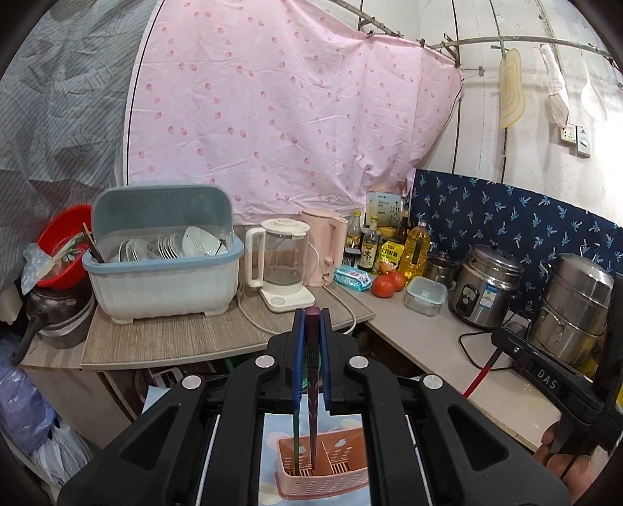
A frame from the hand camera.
**Question:** From where this photo was taken, how far away is the spot at <207, 99>?
1: 14.8 cm 2: 28.7 cm 3: 55.6 cm
**Answer:** 3

**Question:** The spot at <513, 185> — depth?
1: 77.1 cm 2: 35.3 cm
**Answer:** 1

**Question:** How long would a straight line from the spot at <207, 99> to the spot at <347, 211> be?
1: 73.6 cm 2: 126.4 cm
**Answer:** 1

